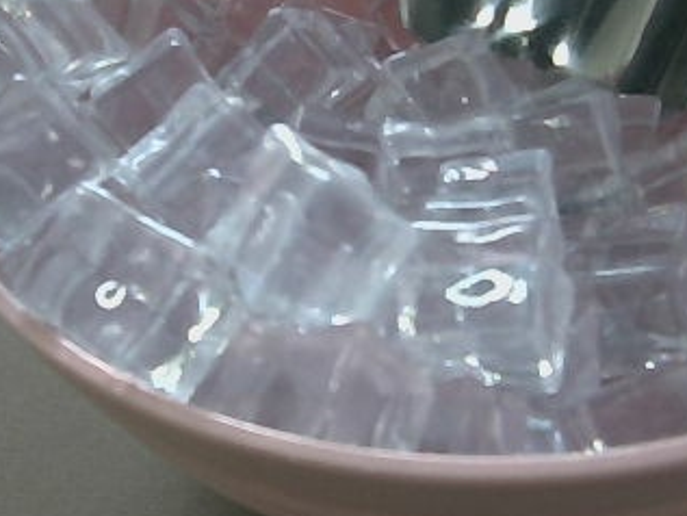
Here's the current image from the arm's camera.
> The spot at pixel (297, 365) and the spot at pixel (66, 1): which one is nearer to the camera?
The spot at pixel (297, 365)
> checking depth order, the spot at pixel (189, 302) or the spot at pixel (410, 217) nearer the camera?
The spot at pixel (189, 302)
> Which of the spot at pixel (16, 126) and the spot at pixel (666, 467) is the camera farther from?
The spot at pixel (16, 126)
